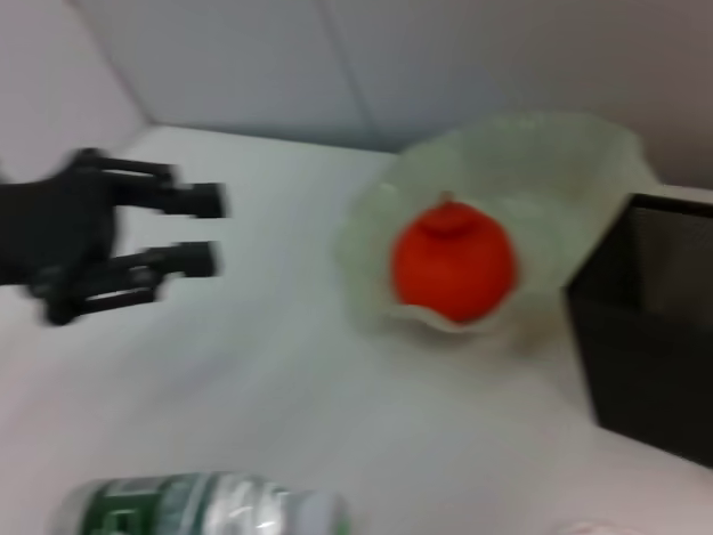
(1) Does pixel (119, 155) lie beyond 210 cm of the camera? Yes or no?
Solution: No
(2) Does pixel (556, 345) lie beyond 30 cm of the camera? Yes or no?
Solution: Yes
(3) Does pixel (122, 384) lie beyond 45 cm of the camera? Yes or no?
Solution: Yes
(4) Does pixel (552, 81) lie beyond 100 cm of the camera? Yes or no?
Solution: No
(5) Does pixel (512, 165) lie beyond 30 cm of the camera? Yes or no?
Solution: Yes
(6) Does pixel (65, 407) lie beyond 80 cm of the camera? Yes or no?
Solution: No
